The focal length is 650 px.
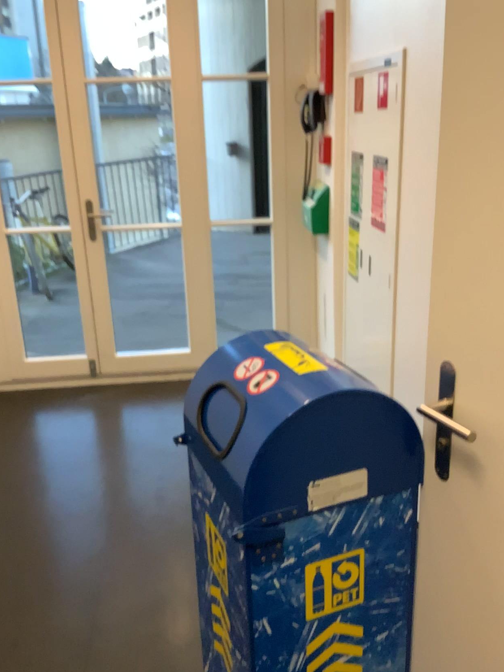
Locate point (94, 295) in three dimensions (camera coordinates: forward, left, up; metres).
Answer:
(3.82, 0.92, 0.24)

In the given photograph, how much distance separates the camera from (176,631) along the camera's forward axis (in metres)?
2.08

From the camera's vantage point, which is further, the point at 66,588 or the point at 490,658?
the point at 66,588

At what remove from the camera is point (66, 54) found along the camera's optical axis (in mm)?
3428

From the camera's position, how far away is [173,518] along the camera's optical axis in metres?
2.67

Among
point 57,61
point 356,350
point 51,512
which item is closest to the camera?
point 51,512

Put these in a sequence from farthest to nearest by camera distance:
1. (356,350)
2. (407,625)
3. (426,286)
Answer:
(356,350) > (426,286) > (407,625)

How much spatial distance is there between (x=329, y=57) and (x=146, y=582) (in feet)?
7.69

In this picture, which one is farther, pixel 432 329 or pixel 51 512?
pixel 51 512

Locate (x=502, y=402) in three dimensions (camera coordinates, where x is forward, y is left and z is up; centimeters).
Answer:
(103, -39, -10)

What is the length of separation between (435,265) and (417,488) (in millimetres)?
454

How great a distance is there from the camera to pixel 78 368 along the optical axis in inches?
159

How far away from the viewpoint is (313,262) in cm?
379

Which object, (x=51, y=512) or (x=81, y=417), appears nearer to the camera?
(x=51, y=512)

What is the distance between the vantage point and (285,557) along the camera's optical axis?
3.98 feet

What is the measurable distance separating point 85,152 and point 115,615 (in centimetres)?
248

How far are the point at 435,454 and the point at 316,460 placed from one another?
0.23m

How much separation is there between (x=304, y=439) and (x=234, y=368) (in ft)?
0.85

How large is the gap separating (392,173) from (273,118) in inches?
50.7

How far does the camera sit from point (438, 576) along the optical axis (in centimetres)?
127

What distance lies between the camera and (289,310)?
399cm

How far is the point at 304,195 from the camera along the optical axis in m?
3.74

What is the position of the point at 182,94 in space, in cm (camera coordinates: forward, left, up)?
(352, 38, 131)
